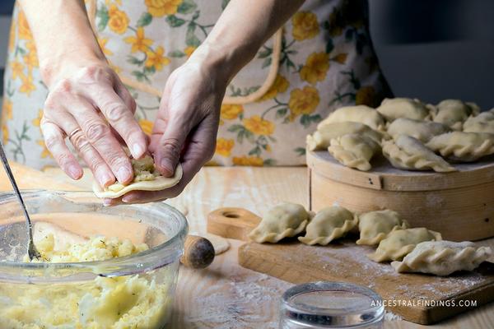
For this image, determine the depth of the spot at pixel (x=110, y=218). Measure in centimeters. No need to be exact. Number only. 131
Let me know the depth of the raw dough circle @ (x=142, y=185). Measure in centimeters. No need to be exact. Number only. 125
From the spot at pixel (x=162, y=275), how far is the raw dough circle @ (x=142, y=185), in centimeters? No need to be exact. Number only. 10
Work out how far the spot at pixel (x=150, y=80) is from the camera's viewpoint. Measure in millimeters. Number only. 1779
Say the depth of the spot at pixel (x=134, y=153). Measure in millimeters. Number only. 1269
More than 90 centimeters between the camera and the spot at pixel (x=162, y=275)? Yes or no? yes
